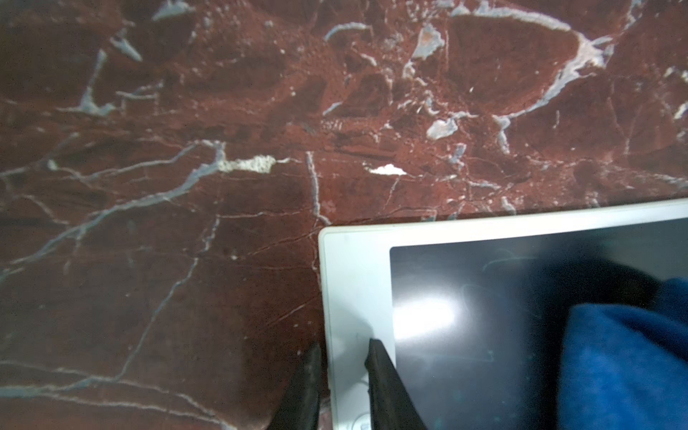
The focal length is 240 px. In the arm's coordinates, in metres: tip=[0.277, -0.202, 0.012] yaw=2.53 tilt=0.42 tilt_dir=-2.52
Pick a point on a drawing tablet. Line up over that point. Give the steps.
Drawing tablet: pixel (357, 276)
Going straight down, the gripper lands at: (343, 348)
Gap right in the image ≈ 0.005 m
Gap up in the image ≈ 0.027 m
Image right, in the arm's axes = (cos(yaw), sin(yaw)) = (cos(2.53), sin(2.53)) = (-0.819, 0.574)
Image up, in the arm's axes = (-sin(yaw), cos(yaw)) = (-0.574, -0.819)
Move = gap right · image right + gap up · image up = 0.005 · (-0.819, 0.574) + 0.027 · (-0.574, -0.819) = (-0.020, -0.019) m
Goal = tip + move = (0.277, -0.202) + (-0.020, -0.019) = (0.257, -0.221) m
Distance to move = √((-0.020)² + (-0.019)²) = 0.028 m
Lined up already (within 0.02 m)? 0.028 ≥ 0.02, so no
